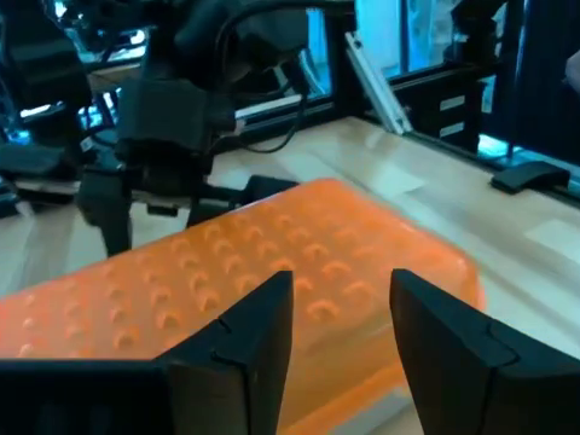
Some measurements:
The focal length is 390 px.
> Find the distance between the spot at pixel (380,132) and the camera. (Unit: inches) Digits only.
19.4
> Find the distance between the spot at pixel (105,203) and the camera. (Unit: inches) Digits only.
9.5
> Find the distance between the spot at pixel (212,73) and the camera. (Unit: inches) Digits only.
9.7
> Find the distance between the spot at pixel (336,77) and the camera. (Unit: inches) Digits only.
20.5
